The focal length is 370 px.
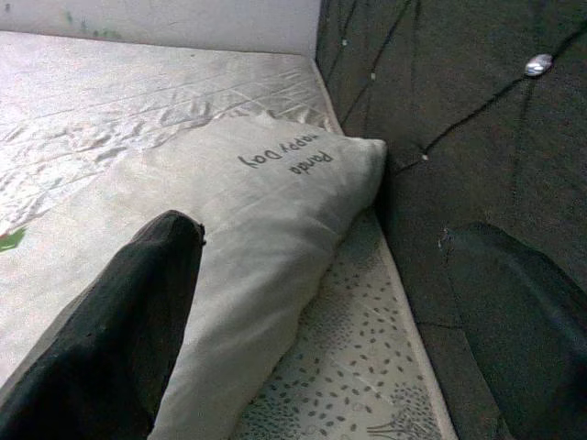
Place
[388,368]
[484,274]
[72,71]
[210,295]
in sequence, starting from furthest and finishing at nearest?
[72,71] > [388,368] > [210,295] > [484,274]

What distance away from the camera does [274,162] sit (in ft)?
1.535

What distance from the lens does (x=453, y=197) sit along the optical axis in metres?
0.409

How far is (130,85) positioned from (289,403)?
0.890 metres

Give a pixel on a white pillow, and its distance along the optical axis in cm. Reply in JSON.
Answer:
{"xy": [211, 230], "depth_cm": 36.8}

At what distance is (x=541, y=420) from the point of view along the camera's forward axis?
0.067 meters

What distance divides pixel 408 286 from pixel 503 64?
0.970 ft

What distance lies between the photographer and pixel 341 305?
502 mm

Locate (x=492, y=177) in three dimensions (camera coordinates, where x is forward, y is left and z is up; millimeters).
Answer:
(344, -181, 38)

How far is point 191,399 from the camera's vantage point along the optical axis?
278mm

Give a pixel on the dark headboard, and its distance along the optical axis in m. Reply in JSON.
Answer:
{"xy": [477, 120], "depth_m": 0.368}

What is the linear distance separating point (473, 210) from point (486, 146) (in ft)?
0.207

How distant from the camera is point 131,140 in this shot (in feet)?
2.544

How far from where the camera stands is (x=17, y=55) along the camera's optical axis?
104.2 centimetres

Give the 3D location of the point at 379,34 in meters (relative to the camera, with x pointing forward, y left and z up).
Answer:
(0.641, -0.145, 0.316)

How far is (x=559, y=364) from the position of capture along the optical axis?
6.2 centimetres

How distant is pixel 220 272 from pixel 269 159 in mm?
178

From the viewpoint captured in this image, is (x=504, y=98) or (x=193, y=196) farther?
(x=193, y=196)

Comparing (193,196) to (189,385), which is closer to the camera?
(189,385)
